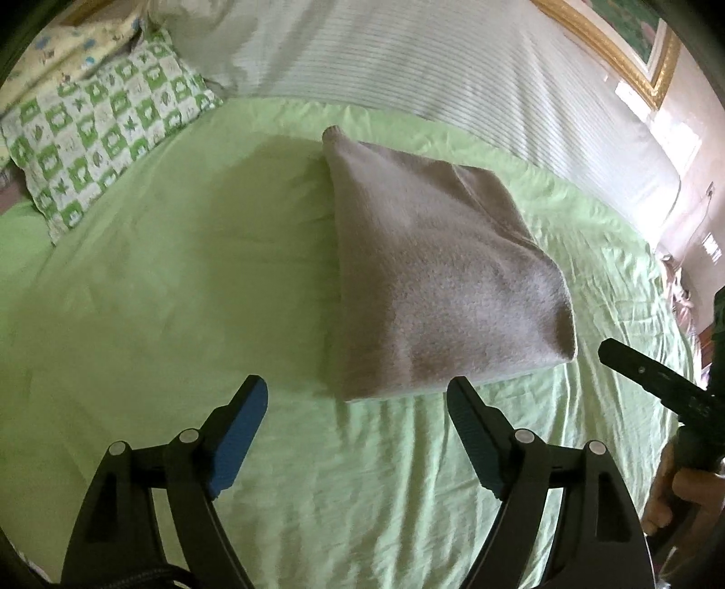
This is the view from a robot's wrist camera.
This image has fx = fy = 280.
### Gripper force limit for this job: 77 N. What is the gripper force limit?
The gripper force limit is 77 N.

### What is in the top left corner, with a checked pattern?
A green and white pillow

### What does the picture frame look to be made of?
It looks like gilded or gold-painted wood.

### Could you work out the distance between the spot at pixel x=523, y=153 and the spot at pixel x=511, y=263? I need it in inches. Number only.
15.9

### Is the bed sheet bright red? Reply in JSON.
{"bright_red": false, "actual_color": "light green"}

